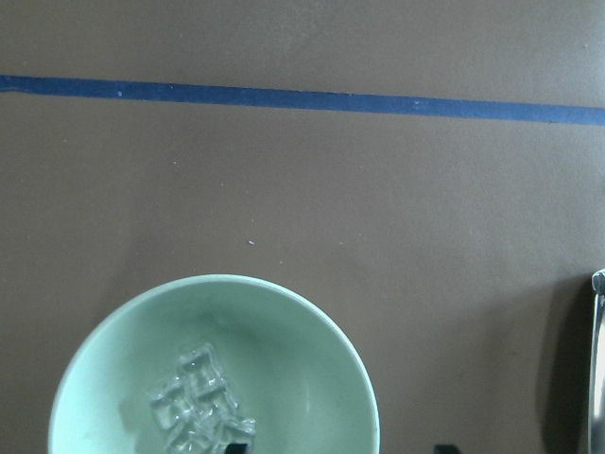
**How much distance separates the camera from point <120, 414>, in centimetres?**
21.1cm

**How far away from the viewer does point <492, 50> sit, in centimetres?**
25.2cm

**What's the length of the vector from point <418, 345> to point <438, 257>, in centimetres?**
5.0cm

